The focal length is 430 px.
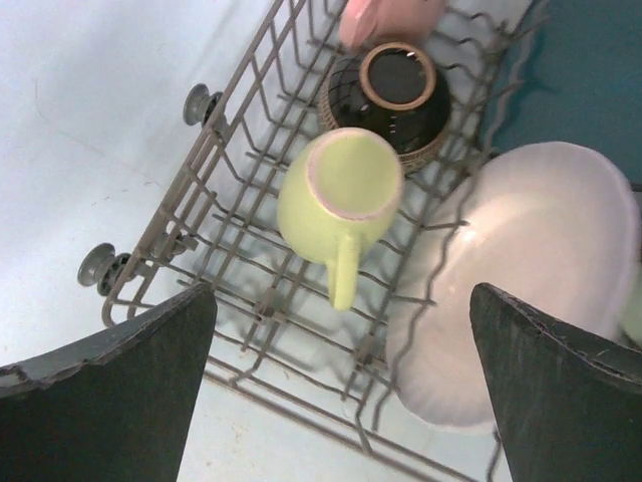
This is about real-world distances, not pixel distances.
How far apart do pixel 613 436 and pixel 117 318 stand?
34.0 cm

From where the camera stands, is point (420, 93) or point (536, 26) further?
point (536, 26)

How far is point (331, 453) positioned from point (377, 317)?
0.11 meters

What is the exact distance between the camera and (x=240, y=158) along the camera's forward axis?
1.194 ft

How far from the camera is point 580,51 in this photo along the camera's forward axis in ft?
1.01

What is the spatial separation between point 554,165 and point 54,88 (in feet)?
1.29

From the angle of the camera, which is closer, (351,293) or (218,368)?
(351,293)

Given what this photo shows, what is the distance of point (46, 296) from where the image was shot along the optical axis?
1.130 feet

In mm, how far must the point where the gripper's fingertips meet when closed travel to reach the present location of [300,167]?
119

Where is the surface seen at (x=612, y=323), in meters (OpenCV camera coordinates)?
(0.122, 0.035, 0.174)

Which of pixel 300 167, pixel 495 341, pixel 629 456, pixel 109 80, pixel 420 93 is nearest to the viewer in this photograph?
pixel 629 456

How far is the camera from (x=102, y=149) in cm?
36.6

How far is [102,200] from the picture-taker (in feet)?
1.18

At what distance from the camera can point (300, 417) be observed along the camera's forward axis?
327 millimetres

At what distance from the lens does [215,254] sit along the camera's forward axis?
0.34 meters

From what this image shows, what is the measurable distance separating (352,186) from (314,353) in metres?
0.15

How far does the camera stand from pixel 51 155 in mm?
366

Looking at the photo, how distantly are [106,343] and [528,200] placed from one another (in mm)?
242

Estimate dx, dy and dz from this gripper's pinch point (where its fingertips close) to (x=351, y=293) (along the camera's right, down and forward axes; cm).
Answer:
(1.2, 1.5, 12.1)

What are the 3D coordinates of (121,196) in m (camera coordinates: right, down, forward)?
(-0.161, -0.036, 0.359)

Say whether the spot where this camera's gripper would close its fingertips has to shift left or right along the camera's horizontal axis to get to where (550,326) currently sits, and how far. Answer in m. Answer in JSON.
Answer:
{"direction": "right", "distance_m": 0.047}

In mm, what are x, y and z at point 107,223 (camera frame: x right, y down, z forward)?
(-171, -14, 354)

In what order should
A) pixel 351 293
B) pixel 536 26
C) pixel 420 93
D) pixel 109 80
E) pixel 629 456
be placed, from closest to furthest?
pixel 629 456, pixel 351 293, pixel 420 93, pixel 536 26, pixel 109 80

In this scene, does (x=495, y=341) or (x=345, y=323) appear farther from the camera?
(x=345, y=323)

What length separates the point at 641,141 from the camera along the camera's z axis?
0.27 meters

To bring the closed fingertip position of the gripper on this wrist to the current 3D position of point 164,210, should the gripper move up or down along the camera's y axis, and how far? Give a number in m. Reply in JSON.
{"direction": "up", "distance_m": 0.036}

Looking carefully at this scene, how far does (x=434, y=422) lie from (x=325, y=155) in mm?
162
